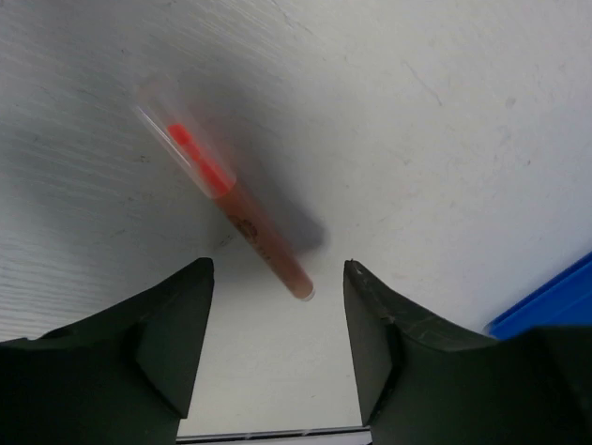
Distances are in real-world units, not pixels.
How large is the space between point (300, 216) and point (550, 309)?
0.711 feet

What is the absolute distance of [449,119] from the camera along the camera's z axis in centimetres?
13.8

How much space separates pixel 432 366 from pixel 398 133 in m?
0.10

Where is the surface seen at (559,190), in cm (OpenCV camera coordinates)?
(13.5, -1.7, 18.8)

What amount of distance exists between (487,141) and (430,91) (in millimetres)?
41

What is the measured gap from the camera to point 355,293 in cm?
11.7

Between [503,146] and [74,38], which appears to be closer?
[74,38]

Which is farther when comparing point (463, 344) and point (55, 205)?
point (55, 205)

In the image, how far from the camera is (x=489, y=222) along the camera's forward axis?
19.1 cm

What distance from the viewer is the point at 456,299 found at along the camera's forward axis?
0.24 meters

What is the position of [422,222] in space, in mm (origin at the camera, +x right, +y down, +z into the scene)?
(60, 0, 175)

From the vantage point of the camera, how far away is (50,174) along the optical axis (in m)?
0.11

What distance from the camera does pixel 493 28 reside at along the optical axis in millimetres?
117

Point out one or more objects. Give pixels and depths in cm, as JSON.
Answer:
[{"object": "bare tabletop", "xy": [448, 138], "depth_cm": 14.4}]

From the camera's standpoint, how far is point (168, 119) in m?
0.11

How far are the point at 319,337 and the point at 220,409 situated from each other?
0.332 feet

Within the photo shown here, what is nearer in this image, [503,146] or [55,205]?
[55,205]

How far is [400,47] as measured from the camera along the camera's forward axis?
0.370ft
